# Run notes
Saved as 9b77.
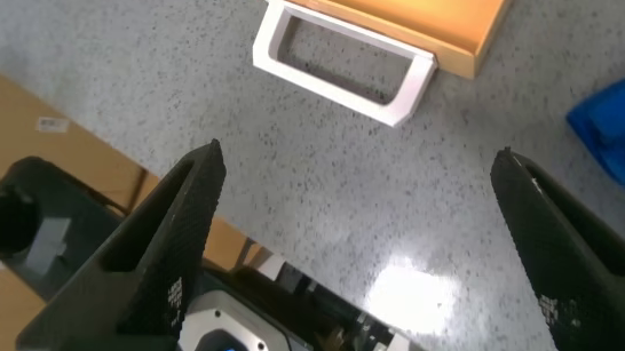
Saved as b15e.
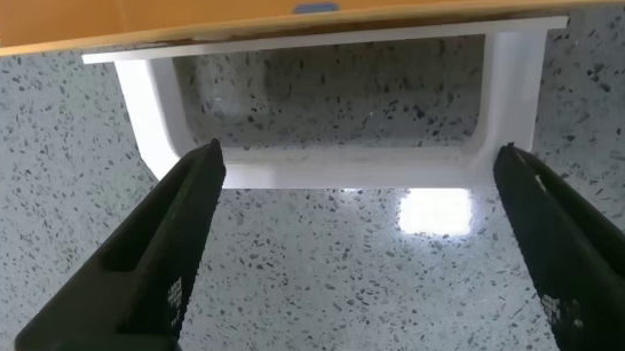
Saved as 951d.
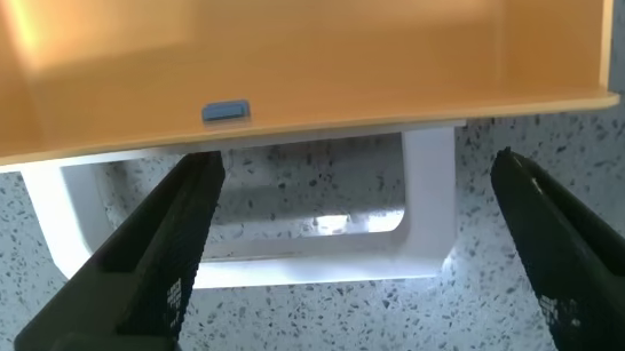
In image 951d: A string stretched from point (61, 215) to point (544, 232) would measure 15.4 centimeters.
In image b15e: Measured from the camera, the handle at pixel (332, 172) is 13.6 centimeters away.
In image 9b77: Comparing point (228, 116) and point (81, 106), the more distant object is point (81, 106).
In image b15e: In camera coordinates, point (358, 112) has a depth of 16.2 centimeters.
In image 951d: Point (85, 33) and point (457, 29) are 14.3 centimeters apart.
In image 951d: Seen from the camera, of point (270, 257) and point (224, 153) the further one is point (224, 153).
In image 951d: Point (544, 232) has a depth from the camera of 8.9 centimeters.
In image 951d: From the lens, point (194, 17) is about 14.4 centimeters away.
